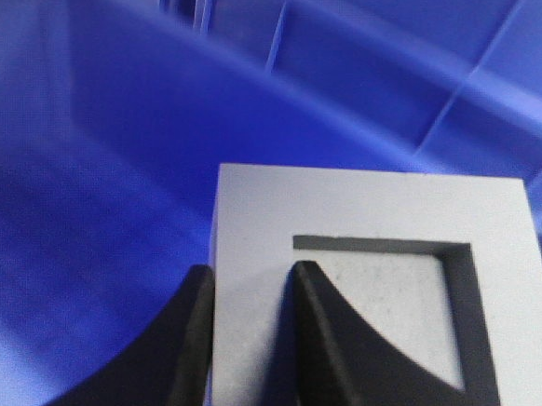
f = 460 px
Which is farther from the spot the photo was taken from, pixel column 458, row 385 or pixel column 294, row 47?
pixel column 294, row 47
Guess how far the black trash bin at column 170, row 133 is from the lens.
The camera can't see the black trash bin from here.
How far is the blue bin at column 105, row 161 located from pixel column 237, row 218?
38.9 cm
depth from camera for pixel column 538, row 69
39.0 cm
